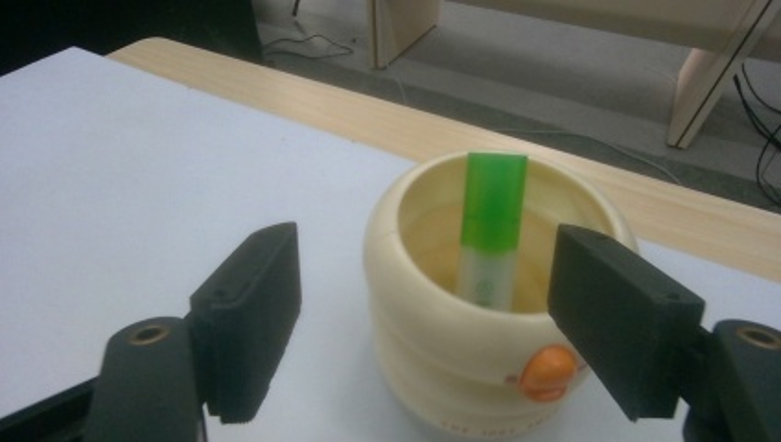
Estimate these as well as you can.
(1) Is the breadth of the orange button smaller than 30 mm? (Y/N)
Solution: Y
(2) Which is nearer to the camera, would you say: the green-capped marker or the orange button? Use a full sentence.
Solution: Of the green-capped marker and the orange button, the camera is closer to the orange button.
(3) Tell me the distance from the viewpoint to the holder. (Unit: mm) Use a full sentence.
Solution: The camera sees the holder at a depth of 122 mm.
